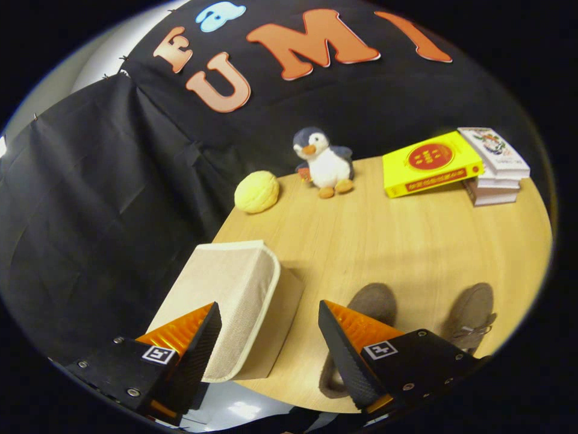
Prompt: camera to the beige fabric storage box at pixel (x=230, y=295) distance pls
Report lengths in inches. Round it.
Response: 10 in

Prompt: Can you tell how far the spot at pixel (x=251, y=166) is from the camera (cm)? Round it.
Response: 108 cm

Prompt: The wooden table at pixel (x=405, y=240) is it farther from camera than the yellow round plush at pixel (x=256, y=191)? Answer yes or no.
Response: no

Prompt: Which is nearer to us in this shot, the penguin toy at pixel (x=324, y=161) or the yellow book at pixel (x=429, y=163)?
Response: the yellow book

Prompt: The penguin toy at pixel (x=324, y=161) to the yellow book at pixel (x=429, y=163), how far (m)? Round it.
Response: 0.31 m

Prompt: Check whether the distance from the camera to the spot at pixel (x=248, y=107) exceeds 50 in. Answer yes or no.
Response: no

